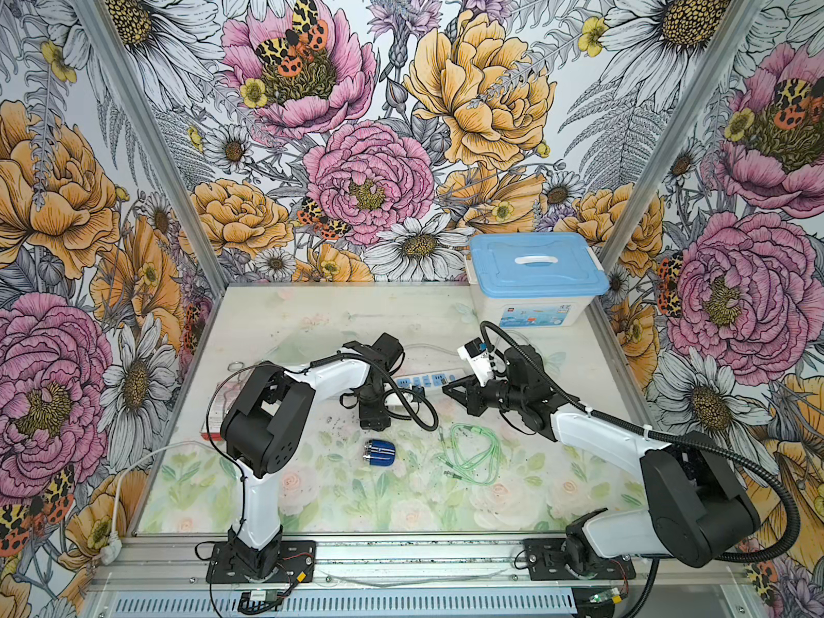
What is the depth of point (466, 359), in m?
0.795
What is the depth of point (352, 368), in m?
0.658
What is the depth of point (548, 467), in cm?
87.4
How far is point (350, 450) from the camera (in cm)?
90.2
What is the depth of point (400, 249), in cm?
118.5
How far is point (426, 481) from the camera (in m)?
0.857
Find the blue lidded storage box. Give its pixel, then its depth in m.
(516, 279), 1.016 m
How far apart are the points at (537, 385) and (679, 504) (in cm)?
29.0
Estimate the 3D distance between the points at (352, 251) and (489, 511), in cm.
78.7
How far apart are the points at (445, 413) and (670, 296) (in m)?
0.612
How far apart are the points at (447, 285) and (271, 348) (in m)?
0.592
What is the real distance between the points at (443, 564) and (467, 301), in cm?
69.9
